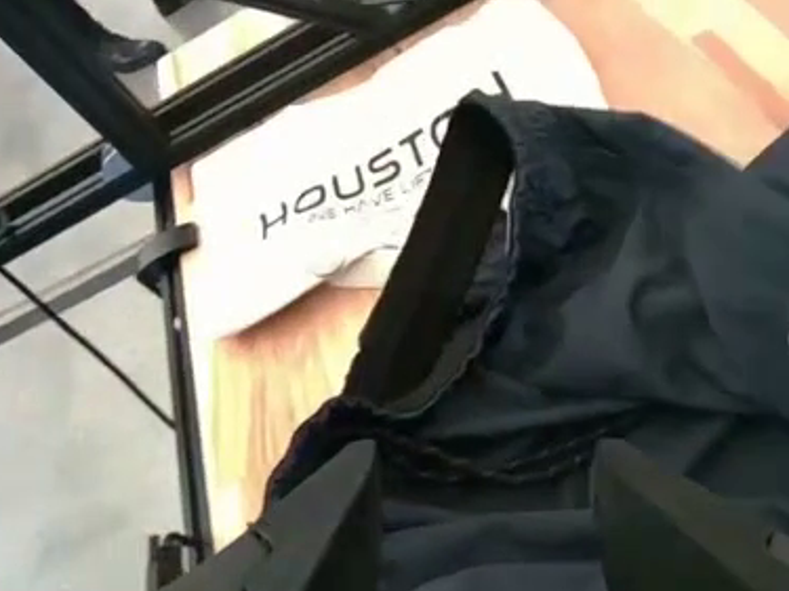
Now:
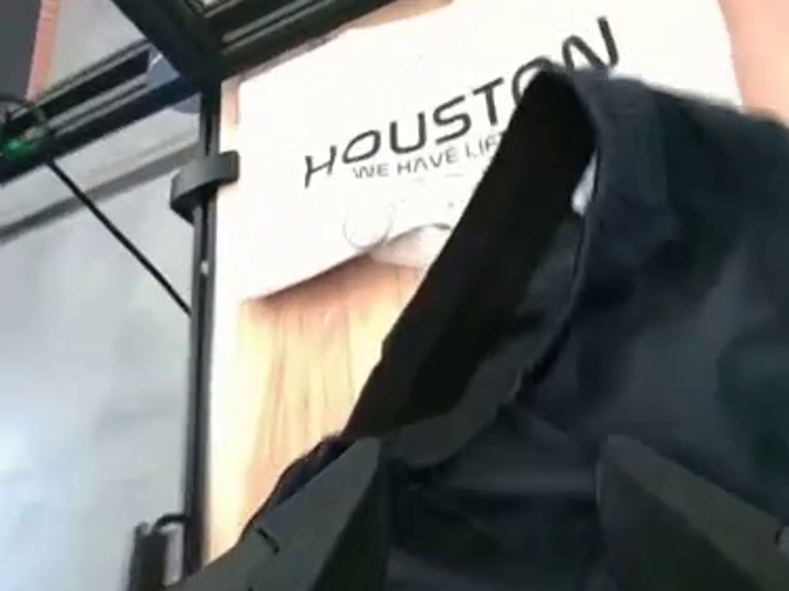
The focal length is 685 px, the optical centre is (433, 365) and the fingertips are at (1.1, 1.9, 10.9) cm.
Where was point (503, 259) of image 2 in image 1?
[452, 258]
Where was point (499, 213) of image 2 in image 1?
[446, 220]
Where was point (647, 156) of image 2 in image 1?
[555, 157]
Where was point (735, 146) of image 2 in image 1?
[620, 138]
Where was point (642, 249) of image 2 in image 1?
[563, 230]
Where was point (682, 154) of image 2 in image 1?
[581, 152]
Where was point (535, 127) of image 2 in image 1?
[468, 144]
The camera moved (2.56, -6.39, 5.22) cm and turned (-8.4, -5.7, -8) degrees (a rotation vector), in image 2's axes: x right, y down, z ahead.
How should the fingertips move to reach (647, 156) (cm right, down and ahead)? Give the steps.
In image 1: (555, 157)
Lens distortion: small
Without the rotation = (555, 157) rotated by (8.4, 5.7, 8) degrees = (674, 61)
Parallax in y = 61 - 156 = -95 px
Pixels from centre = 61 - 365 = -304 px
Depth = (focal length * move down - pixels from centre * move ahead) / parallax = (685 * (-6.39) - (-304) * 5.22) / (-95) = (-4377.15 - (-1586.88)) / (-95) = -2790.27 / (-95) = 29.4 cm
Right of the camera = (x - centre x) * depth / focal length = (647 - 433) * 29.4 / 685 = 9.2 cm
Down from the camera = (y - centre y) * depth / focal length = (156 - 365) * 29.4 / 685 = -9.0 cm
Offset = (right, down, depth) - fingertips = (9.2, -9.0, 29.4) - (1.1, 1.9, 10.9) = (8.1, -10.9, 18.5) cm
Would closing now pinch that exact spot? no
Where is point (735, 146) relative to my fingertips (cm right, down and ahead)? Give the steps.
In image 1: (620, 138)
Lens distortion: small
Without the rotation = (620, 138) rotated by (8.4, 5.7, 8) degrees = (750, 46)
Parallax in y = 46 - 146 = -100 px
Pixels from centre = 46 - 365 = -319 px
Depth = (focal length * move down - pixels from centre * move ahead) / parallax = (685 * (-6.39) - (-319) * 5.22) / (-100) = (-4377.15 - (-1665.18)) / (-100) = -2711.97 / (-100) = 27.1 cm
Right of the camera: about 12.1 cm
Down from the camera: about -8.8 cm
Offset = (right, down, depth) - fingertips = (12.1, -8.8, 27.1) - (1.1, 1.9, 10.9) = (11.0, -10.7, 16.2) cm
Would closing now pinch that exact spot? no
